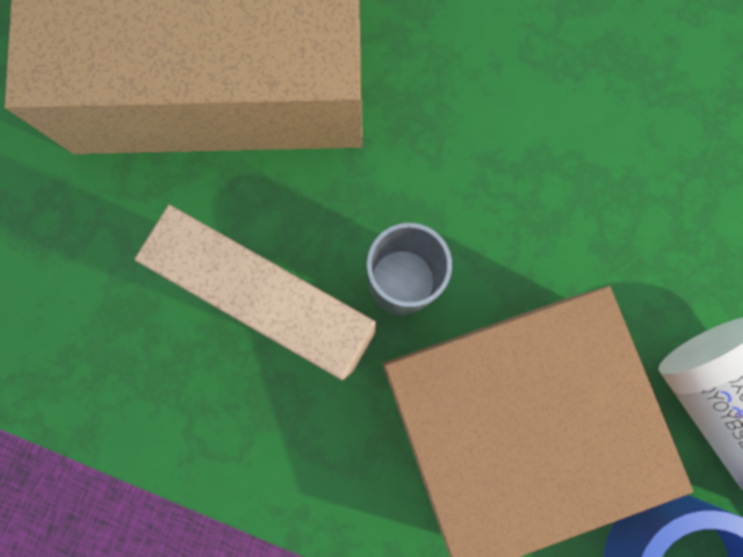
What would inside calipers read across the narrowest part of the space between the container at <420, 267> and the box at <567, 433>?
Around 1.0 inches
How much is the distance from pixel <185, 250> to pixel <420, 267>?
Around 7.7 inches
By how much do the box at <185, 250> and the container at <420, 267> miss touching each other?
Around 0.7 inches
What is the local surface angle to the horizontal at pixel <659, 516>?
Around 90 degrees
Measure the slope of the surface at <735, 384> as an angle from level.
Around 28 degrees
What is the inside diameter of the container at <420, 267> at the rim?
Around 1.7 inches
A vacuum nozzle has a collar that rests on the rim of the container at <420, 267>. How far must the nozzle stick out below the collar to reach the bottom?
Around 3.1 inches
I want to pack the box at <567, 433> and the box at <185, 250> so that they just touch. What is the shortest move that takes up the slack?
Around 0.6 inches
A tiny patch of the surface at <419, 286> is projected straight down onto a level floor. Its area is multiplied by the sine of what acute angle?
Around 90 degrees
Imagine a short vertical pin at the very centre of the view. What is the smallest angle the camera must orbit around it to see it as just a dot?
Around 7 degrees
